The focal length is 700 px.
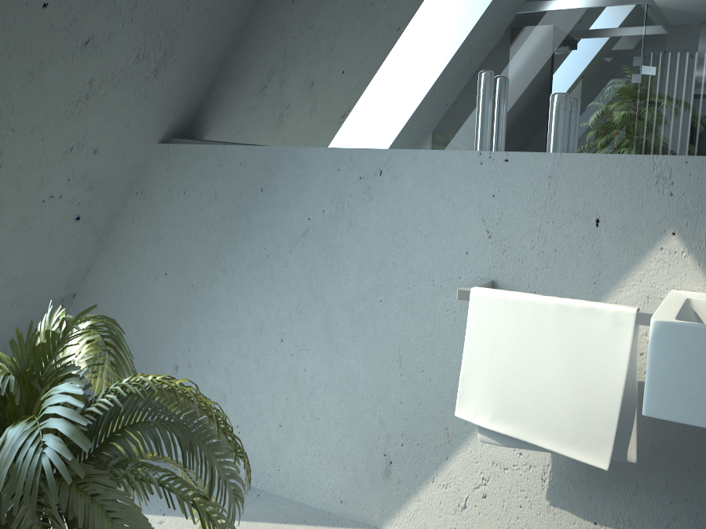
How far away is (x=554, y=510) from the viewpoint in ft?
6.50

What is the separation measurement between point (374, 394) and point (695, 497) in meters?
0.94

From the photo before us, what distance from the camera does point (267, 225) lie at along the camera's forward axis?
237 centimetres

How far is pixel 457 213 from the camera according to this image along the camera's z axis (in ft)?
6.62

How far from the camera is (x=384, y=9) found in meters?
2.18

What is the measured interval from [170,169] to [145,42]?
1.69ft

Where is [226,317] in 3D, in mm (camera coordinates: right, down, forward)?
(-455, 191, 2509)

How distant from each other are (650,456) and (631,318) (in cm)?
45

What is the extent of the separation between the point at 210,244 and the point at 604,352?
143 cm

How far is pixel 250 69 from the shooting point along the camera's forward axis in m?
2.47

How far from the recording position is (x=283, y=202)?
7.62 ft

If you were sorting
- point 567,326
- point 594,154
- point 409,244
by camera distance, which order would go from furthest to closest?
point 409,244, point 594,154, point 567,326

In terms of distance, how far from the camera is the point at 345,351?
2269 millimetres

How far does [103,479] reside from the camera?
55.7 inches

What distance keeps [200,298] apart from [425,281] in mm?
910

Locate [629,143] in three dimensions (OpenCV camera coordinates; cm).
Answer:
(74, -33, 187)

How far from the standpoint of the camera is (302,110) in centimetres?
238

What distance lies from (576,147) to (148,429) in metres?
1.34

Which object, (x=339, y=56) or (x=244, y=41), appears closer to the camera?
(x=339, y=56)

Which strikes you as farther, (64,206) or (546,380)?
(64,206)

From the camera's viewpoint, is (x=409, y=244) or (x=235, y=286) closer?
(x=409, y=244)

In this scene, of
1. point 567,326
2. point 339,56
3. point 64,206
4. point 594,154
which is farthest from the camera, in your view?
point 64,206

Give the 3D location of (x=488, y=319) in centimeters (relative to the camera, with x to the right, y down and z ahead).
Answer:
(35, 14, 179)
